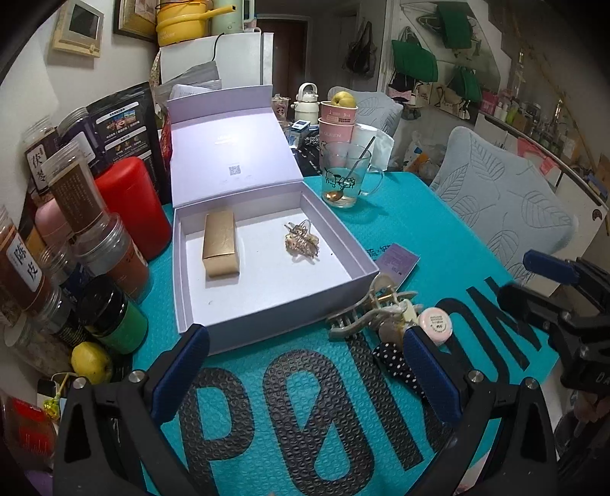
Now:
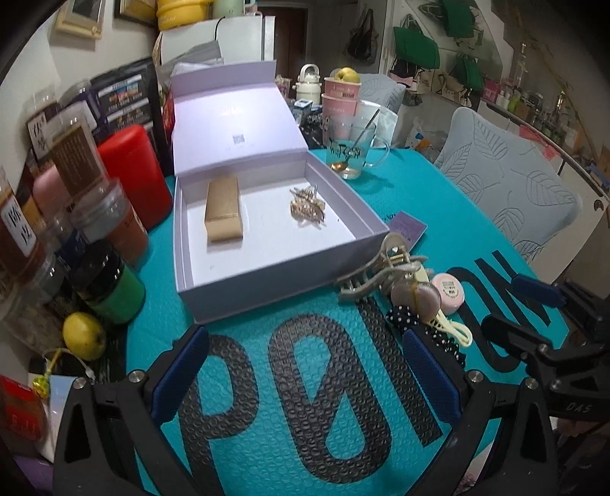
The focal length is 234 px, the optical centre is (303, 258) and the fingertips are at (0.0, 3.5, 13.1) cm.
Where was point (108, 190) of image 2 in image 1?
[109, 228]
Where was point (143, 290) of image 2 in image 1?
[146, 323]
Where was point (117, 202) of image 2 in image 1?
[118, 239]
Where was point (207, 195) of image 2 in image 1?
[205, 230]
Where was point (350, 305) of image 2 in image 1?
[340, 341]
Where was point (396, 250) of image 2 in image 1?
[385, 290]
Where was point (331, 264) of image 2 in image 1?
[323, 304]
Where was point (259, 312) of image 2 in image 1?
[255, 347]
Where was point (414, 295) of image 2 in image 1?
[400, 334]
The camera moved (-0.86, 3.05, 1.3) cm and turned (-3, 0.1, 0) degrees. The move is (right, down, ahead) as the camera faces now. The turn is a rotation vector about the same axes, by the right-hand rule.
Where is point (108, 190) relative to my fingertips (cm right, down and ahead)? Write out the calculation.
Match in image 1: (109, 228)
Lens distortion: too large to triangulate
Estimated depth ≈ 19.2 cm
Right of the camera ≈ -22.6 cm
Down from the camera ≈ -7.7 cm
From the fingertips = (right, down, depth) - fingertips = (-22.6, -7.7, 19.2) - (0.0, 3.5, 13.1) = (-22.6, -11.2, 6.1) cm
Is that point where the fingertips would close? no
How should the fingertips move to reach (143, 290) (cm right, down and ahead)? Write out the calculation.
Match in image 1: (146, 323)
Lens distortion: too large to triangulate
Estimated depth ≈ 22.6 cm
Right of the camera ≈ -18.8 cm
Down from the camera ≈ 3.8 cm
From the fingertips = (right, down, depth) - fingertips = (-18.8, 3.8, 22.6) - (0.0, 3.5, 13.1) = (-18.8, 0.3, 9.5) cm
Is that point where the fingertips would close? no
